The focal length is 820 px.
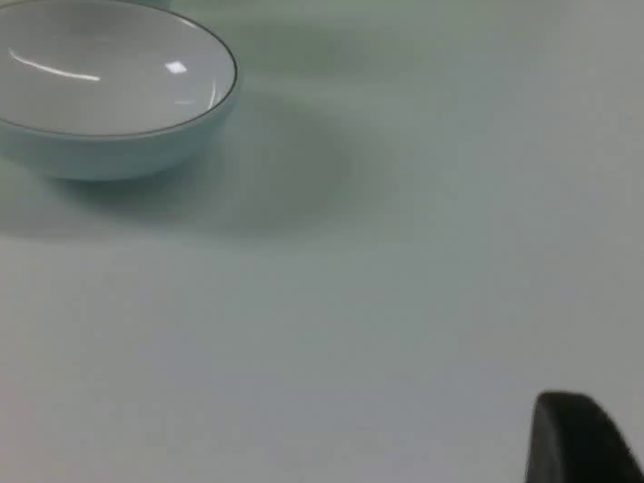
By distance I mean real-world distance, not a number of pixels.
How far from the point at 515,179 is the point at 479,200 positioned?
31 mm

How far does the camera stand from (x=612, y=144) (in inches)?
18.51

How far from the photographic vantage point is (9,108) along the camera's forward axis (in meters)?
0.409

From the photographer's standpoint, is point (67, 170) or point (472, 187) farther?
point (472, 187)

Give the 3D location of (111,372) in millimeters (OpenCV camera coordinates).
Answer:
(-76, 47, 299)

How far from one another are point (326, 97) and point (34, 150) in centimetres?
19.3

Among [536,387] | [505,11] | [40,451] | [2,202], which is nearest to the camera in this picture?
[40,451]

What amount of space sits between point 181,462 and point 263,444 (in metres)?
0.028

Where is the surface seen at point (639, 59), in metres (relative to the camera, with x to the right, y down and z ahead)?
(0.220, -0.126, 0.571)

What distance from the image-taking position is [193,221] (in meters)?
0.376

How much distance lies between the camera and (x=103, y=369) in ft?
0.983

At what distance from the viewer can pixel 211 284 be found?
0.342 metres

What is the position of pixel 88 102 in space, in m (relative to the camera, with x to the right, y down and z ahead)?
(-0.126, -0.075, 0.445)

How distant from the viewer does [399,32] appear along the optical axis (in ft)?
1.859

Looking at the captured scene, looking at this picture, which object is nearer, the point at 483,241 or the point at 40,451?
the point at 40,451

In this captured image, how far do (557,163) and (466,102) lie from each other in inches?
2.97

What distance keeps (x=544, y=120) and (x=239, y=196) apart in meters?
0.201

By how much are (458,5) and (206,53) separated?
26.5 centimetres

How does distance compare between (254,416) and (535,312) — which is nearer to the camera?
(254,416)

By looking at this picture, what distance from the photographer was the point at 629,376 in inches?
12.74

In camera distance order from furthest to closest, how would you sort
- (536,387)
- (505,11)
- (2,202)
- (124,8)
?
(505,11) → (124,8) → (2,202) → (536,387)

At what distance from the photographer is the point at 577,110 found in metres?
0.502

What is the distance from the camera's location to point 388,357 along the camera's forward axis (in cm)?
31.9
